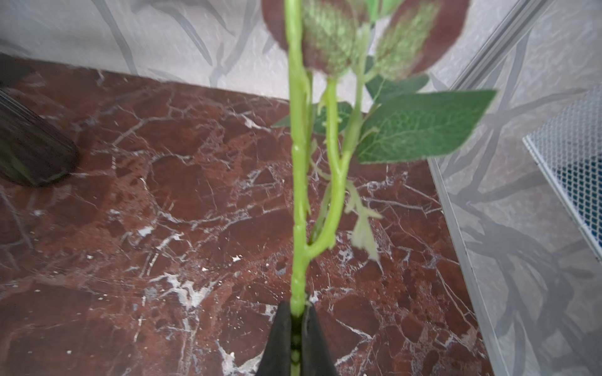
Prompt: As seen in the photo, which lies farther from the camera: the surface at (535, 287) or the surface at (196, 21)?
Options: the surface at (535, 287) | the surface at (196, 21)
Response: the surface at (196, 21)

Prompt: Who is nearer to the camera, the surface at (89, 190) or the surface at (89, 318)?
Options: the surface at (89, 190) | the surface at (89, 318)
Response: the surface at (89, 318)

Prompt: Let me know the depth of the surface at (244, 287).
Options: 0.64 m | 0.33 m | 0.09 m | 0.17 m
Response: 0.33 m

